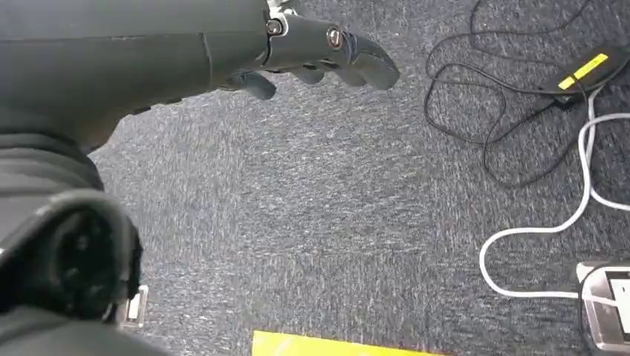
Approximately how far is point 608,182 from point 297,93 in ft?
1.99

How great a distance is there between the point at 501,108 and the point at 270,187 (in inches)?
18.80

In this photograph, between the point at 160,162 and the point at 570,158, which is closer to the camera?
the point at 570,158

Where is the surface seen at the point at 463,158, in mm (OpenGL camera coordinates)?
(249, 36, -534)

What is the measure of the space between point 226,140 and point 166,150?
271mm

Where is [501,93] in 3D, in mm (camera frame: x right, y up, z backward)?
(314, 146, -536)

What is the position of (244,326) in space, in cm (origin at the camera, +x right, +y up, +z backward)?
(-14.2, -30.2, -65.9)

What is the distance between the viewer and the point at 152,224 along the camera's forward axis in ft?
3.05

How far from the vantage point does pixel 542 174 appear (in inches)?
18.40

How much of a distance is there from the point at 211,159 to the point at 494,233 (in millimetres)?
697

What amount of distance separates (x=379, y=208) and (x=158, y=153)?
2.565 feet

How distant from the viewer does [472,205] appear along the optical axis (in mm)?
504

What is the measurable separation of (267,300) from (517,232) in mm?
460

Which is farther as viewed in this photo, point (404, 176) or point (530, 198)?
point (404, 176)

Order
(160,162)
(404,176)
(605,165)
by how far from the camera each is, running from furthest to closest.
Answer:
(160,162) > (404,176) > (605,165)

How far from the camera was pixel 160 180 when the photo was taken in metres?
0.98

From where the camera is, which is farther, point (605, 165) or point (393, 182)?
point (393, 182)

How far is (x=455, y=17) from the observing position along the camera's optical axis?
0.63 meters

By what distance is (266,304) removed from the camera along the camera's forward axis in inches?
25.53

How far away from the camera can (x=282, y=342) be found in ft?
1.98

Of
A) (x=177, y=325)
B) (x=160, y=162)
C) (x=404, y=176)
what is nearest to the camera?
(x=404, y=176)

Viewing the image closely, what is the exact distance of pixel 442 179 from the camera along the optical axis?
0.54 metres

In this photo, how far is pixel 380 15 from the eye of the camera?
728 millimetres
